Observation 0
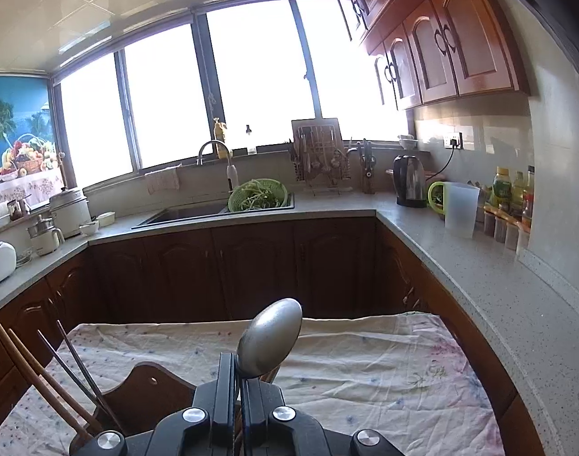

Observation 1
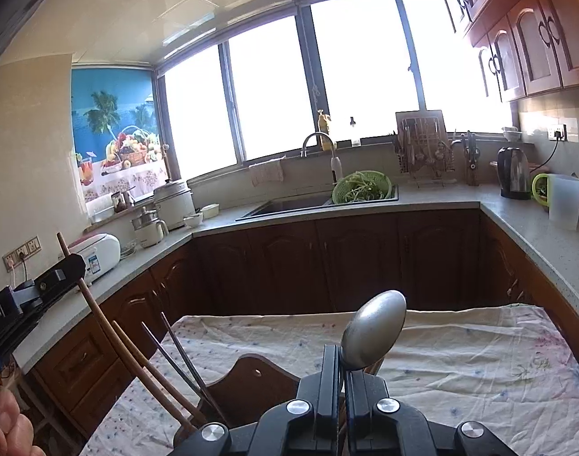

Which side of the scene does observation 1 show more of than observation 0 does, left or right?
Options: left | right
left

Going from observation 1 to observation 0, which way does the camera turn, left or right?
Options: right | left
right

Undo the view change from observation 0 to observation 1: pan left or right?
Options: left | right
right

